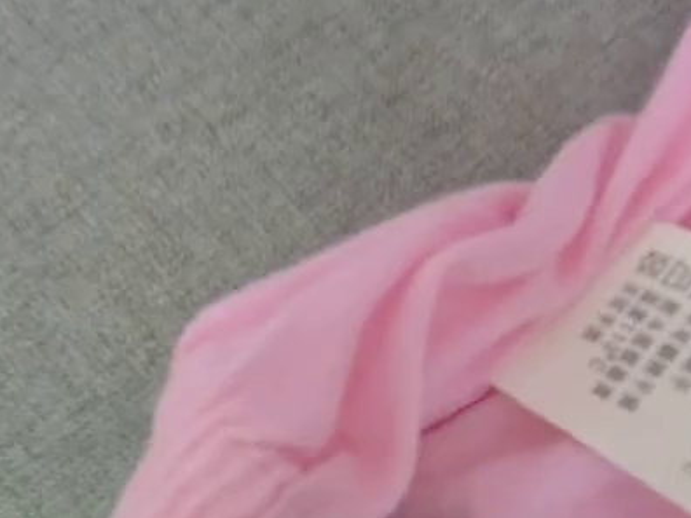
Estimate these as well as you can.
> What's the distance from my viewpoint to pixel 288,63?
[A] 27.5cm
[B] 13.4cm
B
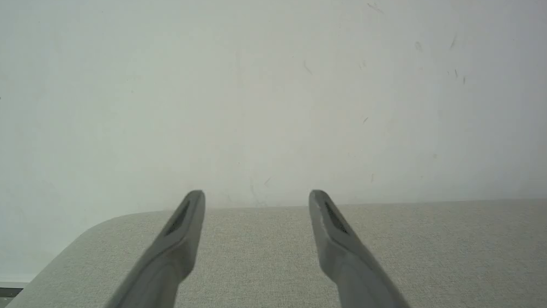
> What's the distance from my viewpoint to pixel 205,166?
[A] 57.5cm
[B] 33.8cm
A
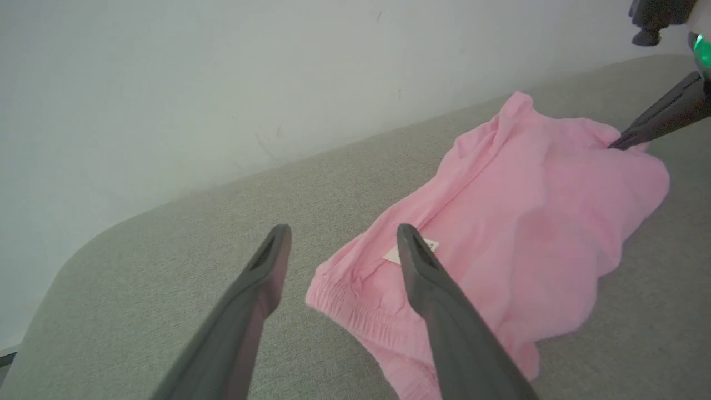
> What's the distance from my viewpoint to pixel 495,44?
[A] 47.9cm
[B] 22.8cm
A
